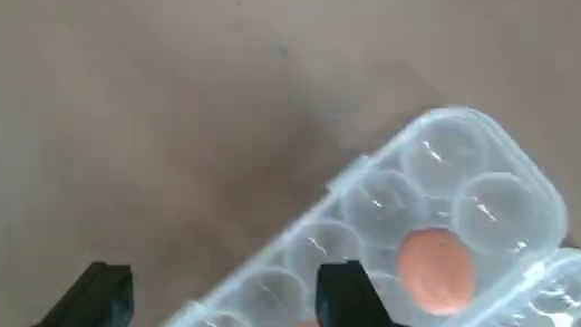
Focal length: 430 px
The range from the camera to the egg near x=436, y=270 is 25.0 centimetres.
The width of the egg near x=436, y=270 is 4.4 centimetres.
